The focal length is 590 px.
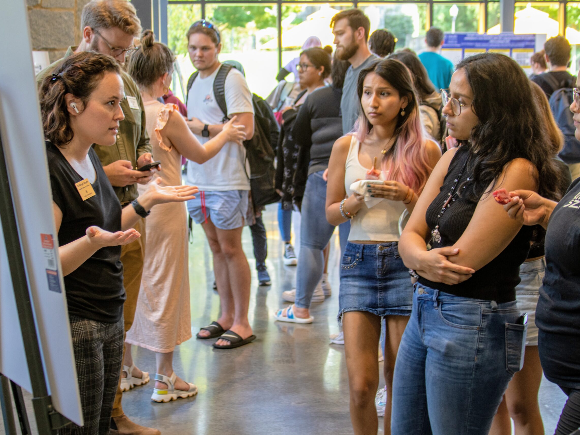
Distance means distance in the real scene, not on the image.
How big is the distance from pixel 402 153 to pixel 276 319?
229 cm

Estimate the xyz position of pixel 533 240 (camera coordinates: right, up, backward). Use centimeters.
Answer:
(73, -7, -180)

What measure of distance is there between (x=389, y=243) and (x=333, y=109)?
1864 millimetres

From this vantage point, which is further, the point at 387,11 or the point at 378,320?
the point at 387,11

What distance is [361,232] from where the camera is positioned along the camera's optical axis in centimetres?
231

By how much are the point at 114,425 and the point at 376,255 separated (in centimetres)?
146

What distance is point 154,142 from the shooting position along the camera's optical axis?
9.87 feet

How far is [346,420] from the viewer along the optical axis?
290 centimetres

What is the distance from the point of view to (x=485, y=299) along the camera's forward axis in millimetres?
1673

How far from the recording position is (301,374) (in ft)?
11.3

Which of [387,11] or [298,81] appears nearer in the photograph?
[298,81]

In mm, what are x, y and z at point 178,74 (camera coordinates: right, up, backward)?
(-1075, 1369, -5667)

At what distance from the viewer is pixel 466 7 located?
13393mm

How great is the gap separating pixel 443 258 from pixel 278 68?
39.6 ft

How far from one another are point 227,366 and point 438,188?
6.87ft

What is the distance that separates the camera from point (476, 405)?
1670mm

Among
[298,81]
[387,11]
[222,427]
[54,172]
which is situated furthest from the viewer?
[387,11]

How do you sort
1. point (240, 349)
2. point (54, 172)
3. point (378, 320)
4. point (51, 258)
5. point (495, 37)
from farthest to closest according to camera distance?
point (495, 37) → point (240, 349) → point (378, 320) → point (54, 172) → point (51, 258)

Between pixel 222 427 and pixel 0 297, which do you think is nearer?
pixel 0 297

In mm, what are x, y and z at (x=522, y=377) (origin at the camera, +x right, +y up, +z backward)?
(856, -588, -2198)

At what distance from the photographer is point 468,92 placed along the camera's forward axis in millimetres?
1748

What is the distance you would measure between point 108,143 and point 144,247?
1.11 m

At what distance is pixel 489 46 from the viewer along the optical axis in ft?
27.7
